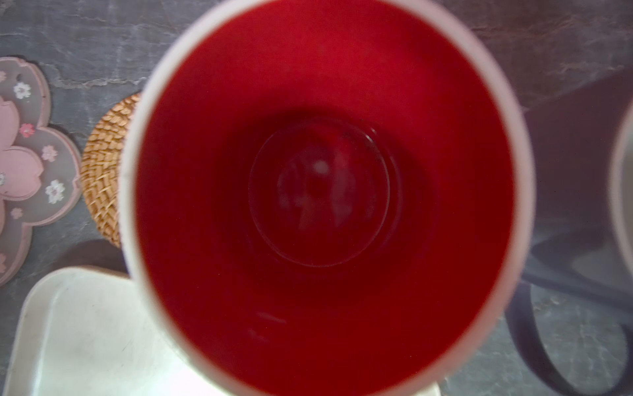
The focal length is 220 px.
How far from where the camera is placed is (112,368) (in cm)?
15.0

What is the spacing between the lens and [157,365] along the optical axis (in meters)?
0.149

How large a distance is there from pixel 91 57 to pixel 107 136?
0.060 m

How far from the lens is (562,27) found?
0.152m

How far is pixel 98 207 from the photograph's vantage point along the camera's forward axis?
153 mm

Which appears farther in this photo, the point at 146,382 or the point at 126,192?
the point at 146,382

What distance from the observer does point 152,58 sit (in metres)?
0.161

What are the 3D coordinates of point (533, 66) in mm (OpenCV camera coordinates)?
(151, -80, 152)

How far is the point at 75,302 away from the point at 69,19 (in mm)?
192

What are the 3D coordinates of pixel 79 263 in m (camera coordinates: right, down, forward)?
(-0.165, 0.048, 0.157)

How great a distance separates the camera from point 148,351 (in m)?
0.150

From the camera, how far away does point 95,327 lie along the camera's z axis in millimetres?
152

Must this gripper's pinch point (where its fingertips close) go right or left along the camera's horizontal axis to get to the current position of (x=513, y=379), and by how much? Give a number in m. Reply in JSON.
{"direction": "right", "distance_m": 0.132}

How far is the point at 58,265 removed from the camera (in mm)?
157

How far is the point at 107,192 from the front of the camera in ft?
0.504

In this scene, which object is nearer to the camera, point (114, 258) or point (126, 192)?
point (126, 192)

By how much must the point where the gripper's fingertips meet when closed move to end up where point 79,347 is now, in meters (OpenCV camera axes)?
(-0.158, 0.049, 0.057)

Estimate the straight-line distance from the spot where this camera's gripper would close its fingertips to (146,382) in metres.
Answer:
0.142

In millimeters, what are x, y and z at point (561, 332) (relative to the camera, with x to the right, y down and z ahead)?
(163, 86, 145)

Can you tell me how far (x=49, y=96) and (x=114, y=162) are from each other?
0.072 meters

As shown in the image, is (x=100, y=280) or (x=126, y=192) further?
(x=100, y=280)

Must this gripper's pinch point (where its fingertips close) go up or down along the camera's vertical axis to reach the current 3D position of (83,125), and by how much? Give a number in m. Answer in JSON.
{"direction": "up", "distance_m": 0.096}

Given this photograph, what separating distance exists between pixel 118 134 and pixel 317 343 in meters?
0.182

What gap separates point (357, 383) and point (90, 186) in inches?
7.85

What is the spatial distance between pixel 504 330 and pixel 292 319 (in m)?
0.160
